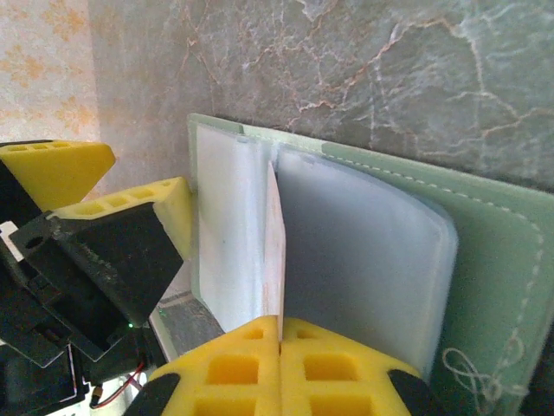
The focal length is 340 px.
What's the camera's distance to pixel (473,81), in millimeters? A rough figure will do. Format: JSON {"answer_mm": 62}
Can you tell if pixel (62,106) is more than 1300 mm away from the camera? Format: JSON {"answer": false}
which one is more distant pixel (326,91) or pixel (223,167)
Format: JSON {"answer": "pixel (223,167)"}
How far is pixel (33,16) from me, looking through this camera, in millimeters? A rough figure will do. Format: JSON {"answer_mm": 489}
